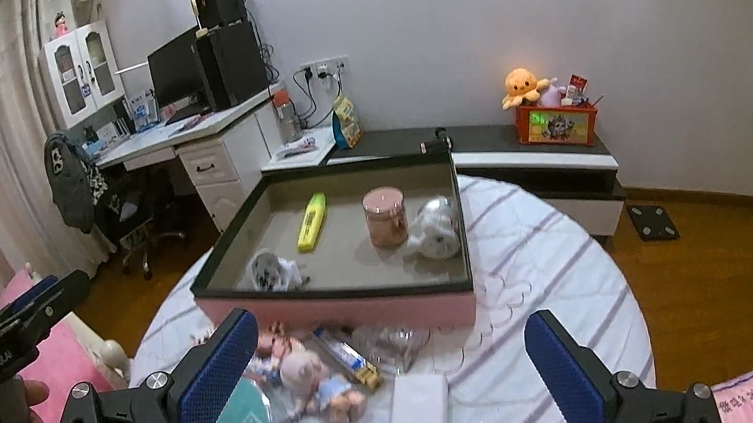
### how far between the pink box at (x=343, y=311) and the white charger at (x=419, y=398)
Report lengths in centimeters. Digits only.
9.8

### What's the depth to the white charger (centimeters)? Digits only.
20.3

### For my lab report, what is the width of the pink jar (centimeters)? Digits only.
4.3

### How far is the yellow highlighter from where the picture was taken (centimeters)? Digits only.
40.5

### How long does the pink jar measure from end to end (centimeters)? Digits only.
6.9

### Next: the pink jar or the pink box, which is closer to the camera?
pink box

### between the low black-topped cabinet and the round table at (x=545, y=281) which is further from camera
low black-topped cabinet

